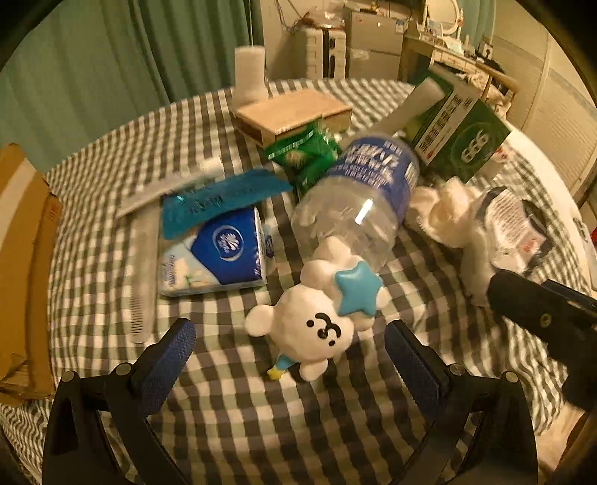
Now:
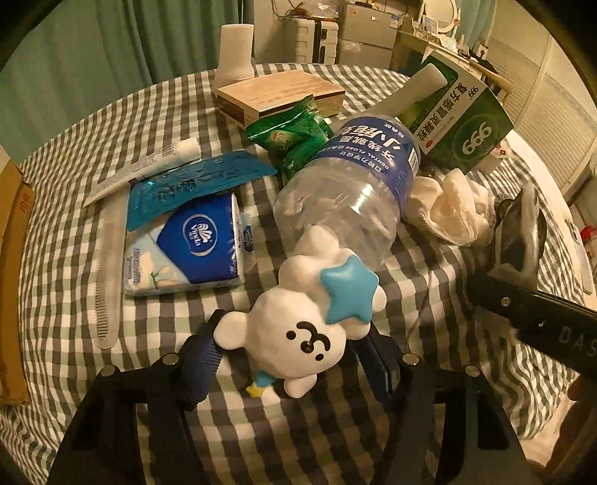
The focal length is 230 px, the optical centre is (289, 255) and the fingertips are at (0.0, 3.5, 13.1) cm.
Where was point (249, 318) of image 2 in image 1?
[275, 309]
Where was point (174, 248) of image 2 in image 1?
[205, 255]
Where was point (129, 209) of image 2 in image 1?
[163, 221]
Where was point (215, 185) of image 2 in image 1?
[240, 200]
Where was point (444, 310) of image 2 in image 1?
[447, 304]
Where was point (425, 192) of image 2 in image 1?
[423, 201]
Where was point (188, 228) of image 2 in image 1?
[218, 238]
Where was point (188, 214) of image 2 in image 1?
[217, 225]
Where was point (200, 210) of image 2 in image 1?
[227, 221]
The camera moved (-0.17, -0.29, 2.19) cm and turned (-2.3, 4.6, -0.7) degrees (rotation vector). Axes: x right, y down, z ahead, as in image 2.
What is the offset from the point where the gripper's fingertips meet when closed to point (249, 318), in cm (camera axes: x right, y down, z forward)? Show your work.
Match in image 1: (275, 309)
Lens distortion: small
Without the rotation = (275, 309) rotated by (2.3, -4.6, 0.7) degrees = (256, 299)
Disparity in y = 299 − 318 = -19 px
Pixels from centre = 299 − 255 = 44 px
Depth = (focal length × move down − pixels from centre × move ahead) / disparity = (230 × (-0.29) − 44 × 2.19) / (-19) = (-66.7 − 96.36) / (-19) = -163.06 / (-19) = 8.6 cm
Right of the camera = (x − centre x) × depth / focal length = (249 − 289) × 8.6 / 230 = -1.5 cm
Down from the camera = (y − centre y) × depth / focal length = (318 − 255) × 8.6 / 230 = 2.4 cm
From the fingertips = (right, down, depth) − fingertips = (-1.5, 2.4, 8.6) − (0.0, 3.5, 13.1) = (-1.5, -1.1, -4.5) cm
Between the fingers? no
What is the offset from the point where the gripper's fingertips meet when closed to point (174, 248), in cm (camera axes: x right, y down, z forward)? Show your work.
Match in image 1: (205, 255)
Lens distortion: too large to triangulate
Estimated depth ≈ 11.3 cm
Right of the camera ≈ -6.2 cm
Down from the camera ≈ -0.3 cm
From the fingertips = (right, down, depth) − fingertips = (-6.2, -0.3, 11.3) − (0.0, 3.5, 13.1) = (-6.2, -3.8, -1.8) cm
Between the fingers? no
